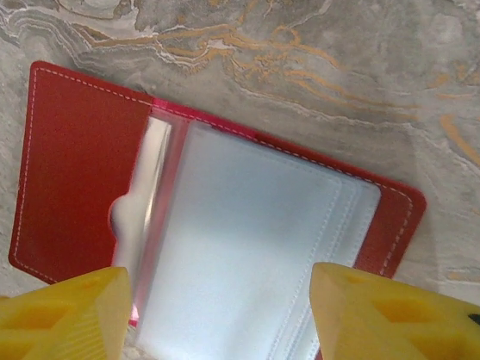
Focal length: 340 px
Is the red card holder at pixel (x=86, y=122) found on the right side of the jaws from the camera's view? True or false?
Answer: false
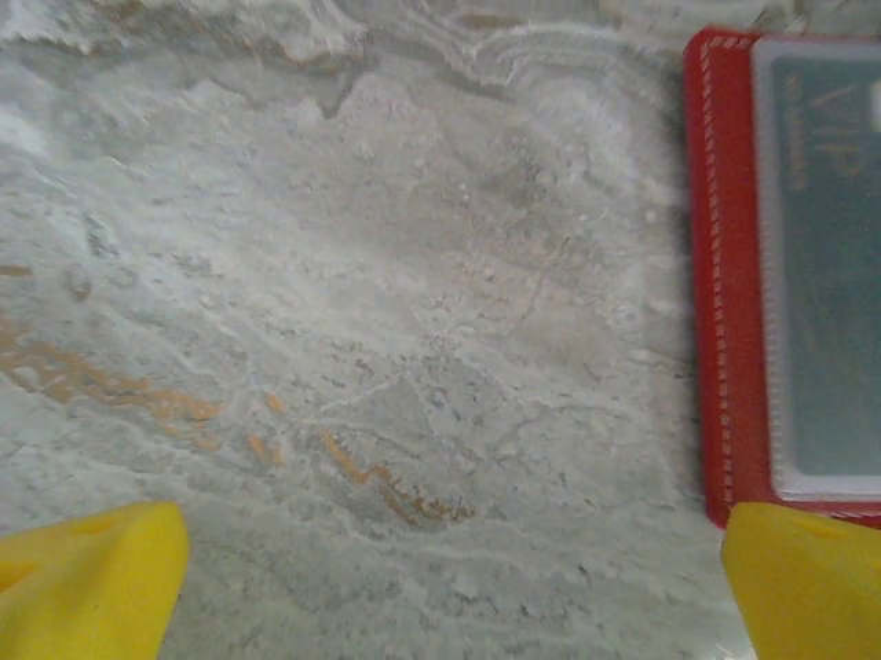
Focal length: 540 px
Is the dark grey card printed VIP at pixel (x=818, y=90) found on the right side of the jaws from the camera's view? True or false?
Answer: true
